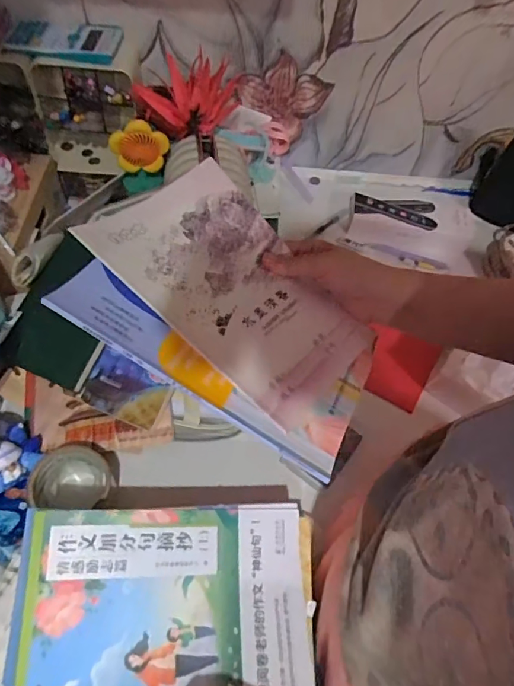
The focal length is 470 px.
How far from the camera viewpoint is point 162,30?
667 mm

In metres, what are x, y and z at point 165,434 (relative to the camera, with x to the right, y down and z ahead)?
(-0.111, 0.110, 0.558)

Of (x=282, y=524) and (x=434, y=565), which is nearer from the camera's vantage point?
(x=434, y=565)

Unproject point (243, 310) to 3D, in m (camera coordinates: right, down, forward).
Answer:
(-0.013, -0.029, 0.417)

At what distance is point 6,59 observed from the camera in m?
0.628

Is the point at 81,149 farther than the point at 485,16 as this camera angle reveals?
Yes

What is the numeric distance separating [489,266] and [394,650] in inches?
24.17

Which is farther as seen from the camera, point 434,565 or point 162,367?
point 162,367

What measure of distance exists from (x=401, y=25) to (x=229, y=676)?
0.808 meters

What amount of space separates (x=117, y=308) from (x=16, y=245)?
320 millimetres

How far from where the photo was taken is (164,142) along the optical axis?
65.1cm

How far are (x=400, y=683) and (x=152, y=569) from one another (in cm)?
24.1

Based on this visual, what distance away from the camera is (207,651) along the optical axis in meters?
0.429

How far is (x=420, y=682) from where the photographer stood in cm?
27.9

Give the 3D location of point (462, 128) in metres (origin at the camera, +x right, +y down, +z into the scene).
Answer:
(0.339, -0.355, 0.797)

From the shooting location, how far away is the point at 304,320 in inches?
17.07

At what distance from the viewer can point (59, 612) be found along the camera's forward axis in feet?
1.358

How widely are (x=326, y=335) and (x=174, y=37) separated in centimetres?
53.5

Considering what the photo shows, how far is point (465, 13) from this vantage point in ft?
2.140

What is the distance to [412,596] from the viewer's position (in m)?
0.307

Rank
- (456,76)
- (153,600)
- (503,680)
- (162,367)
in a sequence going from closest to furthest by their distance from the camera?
(503,680)
(162,367)
(153,600)
(456,76)

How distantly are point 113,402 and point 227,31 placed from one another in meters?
0.543

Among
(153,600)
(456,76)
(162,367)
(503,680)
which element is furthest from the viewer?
(456,76)
